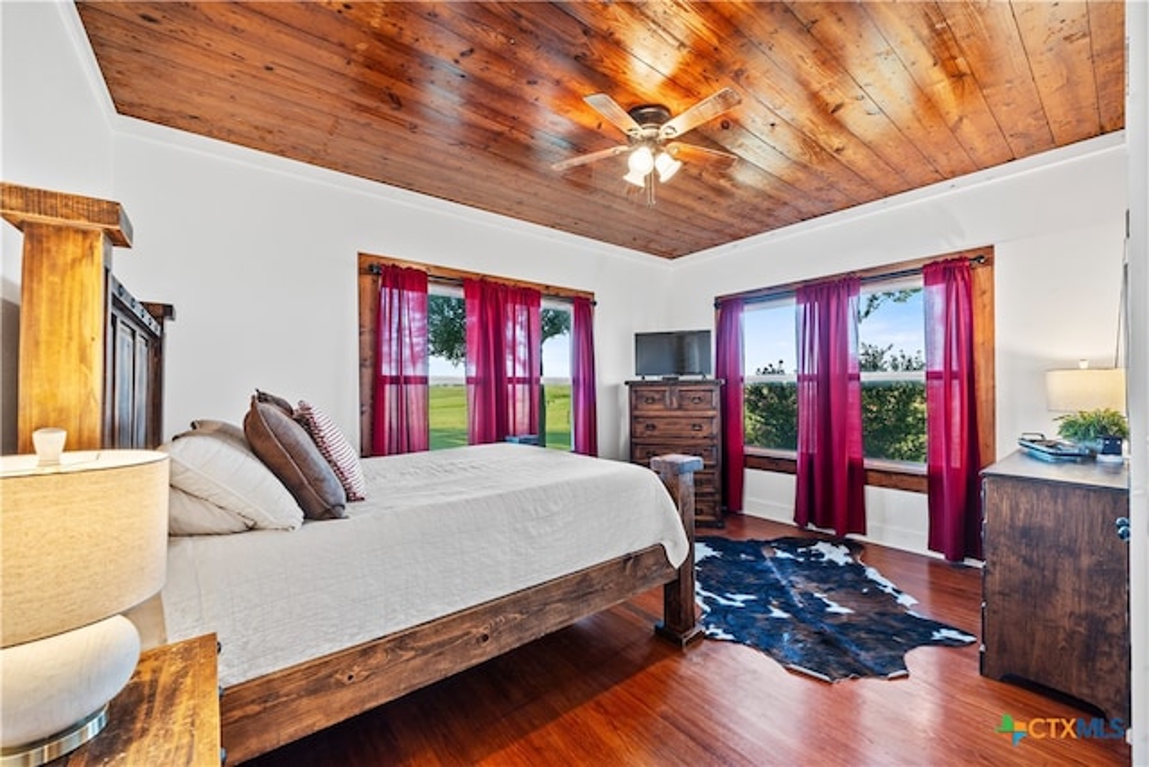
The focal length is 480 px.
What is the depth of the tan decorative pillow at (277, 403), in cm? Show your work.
Edges: (254, 392), (294, 410)
Actual span ≈ 17.6 cm
Span in the image = √((294 − 254)² + (410 − 392)²) = 44 px
Distance from the camera = focal length × actual span / span in the image = 480 × 17.6 / 44 = 192.0 cm
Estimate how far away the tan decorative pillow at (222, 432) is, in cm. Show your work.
Edges: (190, 423), (247, 443)
Actual span ≈ 20.7 cm
Span in the image = √((247 − 190)² + (443 − 423)²) = 60 px
Distance from the camera = focal length × actual span / span in the image = 480 × 20.7 / 60 = 165.6 cm
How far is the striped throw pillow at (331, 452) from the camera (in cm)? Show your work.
Edges: (303, 400), (365, 499)
Actual span ≈ 42.2 cm
Span in the image = √((365 − 303)² + (499 − 400)²) = 117 px
Distance from the camera = focal length × actual span / span in the image = 480 × 42.2 / 117 = 173.1 cm
